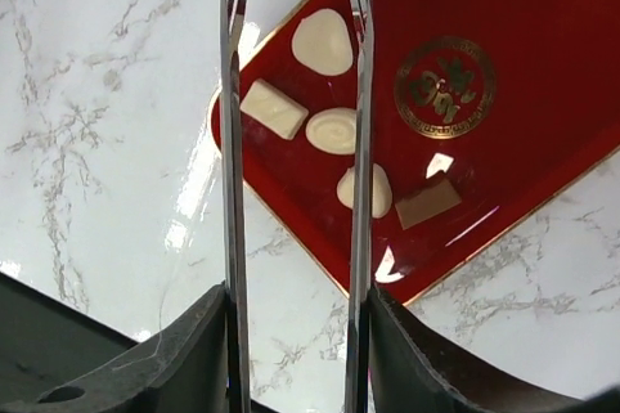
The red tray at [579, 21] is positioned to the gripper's right.
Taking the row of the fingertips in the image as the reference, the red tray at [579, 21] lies above it.
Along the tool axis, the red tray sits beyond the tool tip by 16.8 centimeters.
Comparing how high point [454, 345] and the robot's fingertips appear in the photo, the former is lower.
